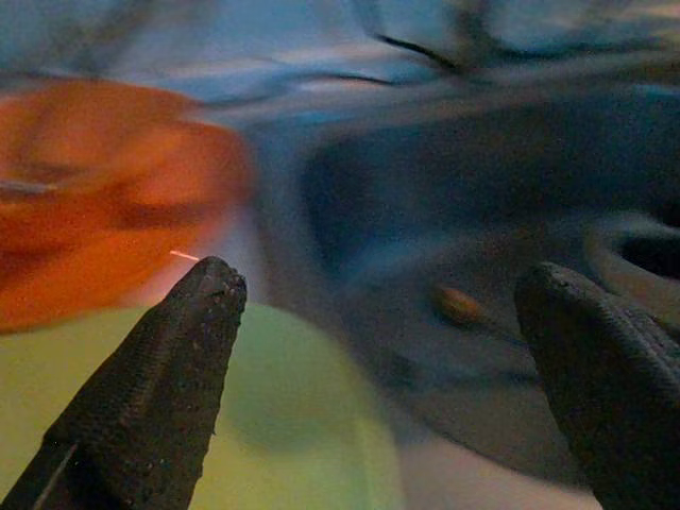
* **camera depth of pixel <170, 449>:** 6.6 cm.
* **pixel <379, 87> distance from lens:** 46.8 cm.
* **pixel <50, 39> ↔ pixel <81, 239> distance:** 22.8 cm.
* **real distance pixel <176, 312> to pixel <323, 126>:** 35.6 cm.
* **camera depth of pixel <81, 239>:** 25.8 cm.
